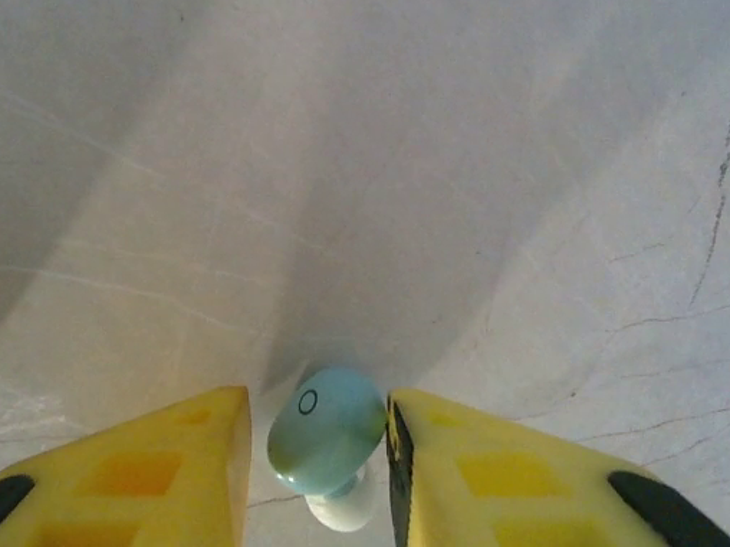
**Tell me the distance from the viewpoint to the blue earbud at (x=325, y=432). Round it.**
9 centimeters

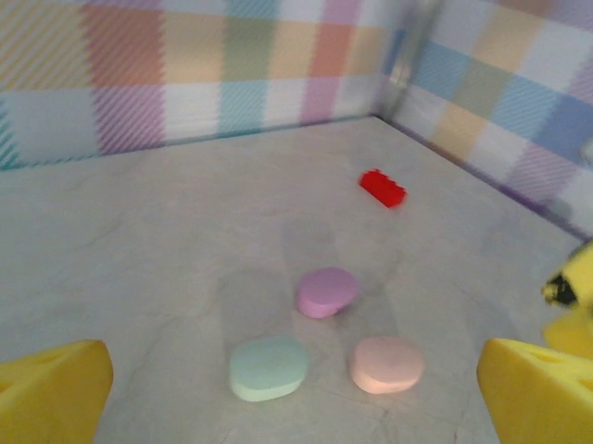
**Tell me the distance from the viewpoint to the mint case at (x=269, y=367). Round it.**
26 centimeters

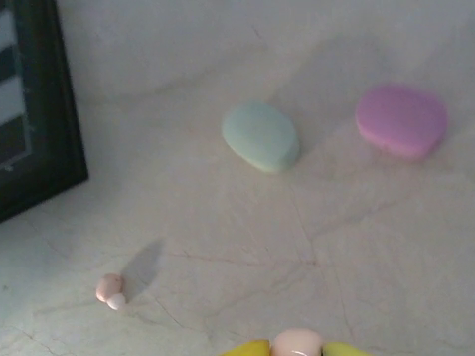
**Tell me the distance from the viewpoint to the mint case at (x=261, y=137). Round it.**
27 centimeters

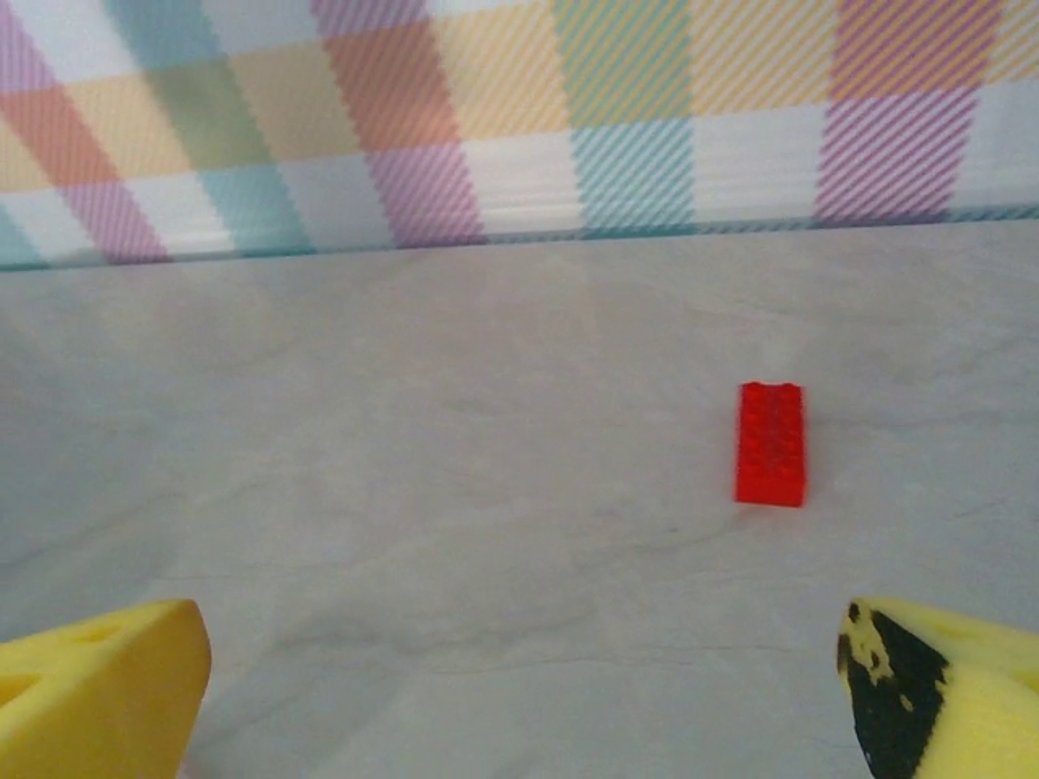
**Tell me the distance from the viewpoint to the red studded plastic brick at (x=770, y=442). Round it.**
31 centimeters

